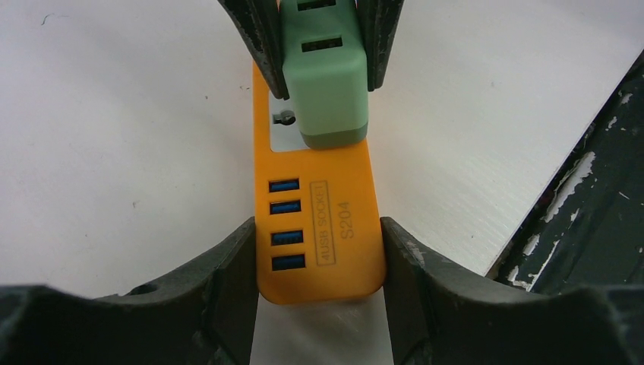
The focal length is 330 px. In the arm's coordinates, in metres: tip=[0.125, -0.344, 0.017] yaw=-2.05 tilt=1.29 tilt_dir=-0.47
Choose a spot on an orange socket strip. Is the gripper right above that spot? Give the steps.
Orange socket strip: pixel (320, 250)
Spot straight below the gripper: (322, 224)
Offset right in the image ≈ 0.001 m
Offset up in the image ≈ -0.017 m
Image right, in the arm's axes = (cos(yaw), sin(yaw)) = (cos(-2.05), sin(-2.05)) = (-0.461, -0.887)
Image up, in the arm's axes = (-sin(yaw), cos(yaw)) = (0.887, -0.461)
Move = offset right × image right + offset up × image up = 0.001 × (-0.461, -0.887) + (-0.017) × (0.887, -0.461) = (-0.016, 0.007) m
Target = tip + move = (0.125, -0.344) + (-0.016, 0.007) = (0.109, -0.337) m
Distance to move = √((-0.016)² + 0.007²) = 0.017 m
Lined up (within 0.02 m)? 0.017 < 0.02, so yes
